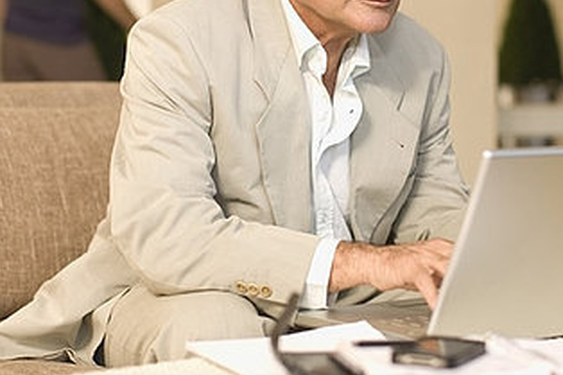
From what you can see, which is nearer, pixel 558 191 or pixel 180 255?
pixel 558 191

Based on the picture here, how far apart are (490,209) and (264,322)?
621mm

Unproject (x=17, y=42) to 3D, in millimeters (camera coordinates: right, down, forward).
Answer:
(-802, -440, 4545)

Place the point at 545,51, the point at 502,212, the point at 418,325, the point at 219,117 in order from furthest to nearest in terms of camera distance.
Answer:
the point at 545,51, the point at 219,117, the point at 418,325, the point at 502,212

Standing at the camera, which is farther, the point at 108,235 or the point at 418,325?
the point at 108,235

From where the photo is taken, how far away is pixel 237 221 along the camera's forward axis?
7.32ft

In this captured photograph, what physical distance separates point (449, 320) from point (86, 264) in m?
0.90

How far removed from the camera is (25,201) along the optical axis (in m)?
2.75

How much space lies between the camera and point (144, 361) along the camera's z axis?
2179 millimetres

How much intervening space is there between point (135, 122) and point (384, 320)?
1.78ft

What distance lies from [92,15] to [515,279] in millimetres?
3559

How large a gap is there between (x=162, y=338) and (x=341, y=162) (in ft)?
1.74

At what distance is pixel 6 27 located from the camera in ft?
14.8

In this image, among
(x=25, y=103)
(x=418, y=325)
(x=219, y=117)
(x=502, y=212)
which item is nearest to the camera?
(x=502, y=212)

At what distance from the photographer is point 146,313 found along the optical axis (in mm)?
2239

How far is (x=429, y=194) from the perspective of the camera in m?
2.65

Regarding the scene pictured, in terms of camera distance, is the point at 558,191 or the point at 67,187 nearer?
the point at 558,191

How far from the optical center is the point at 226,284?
2.19 meters

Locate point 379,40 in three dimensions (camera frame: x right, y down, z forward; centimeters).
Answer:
(17, -26, 265)

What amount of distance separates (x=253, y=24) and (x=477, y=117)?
1.93 metres

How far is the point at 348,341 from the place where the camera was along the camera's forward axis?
158cm

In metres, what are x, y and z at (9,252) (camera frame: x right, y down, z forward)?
(-0.49, 0.12, 2.72)

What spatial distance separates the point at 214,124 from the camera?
241 cm
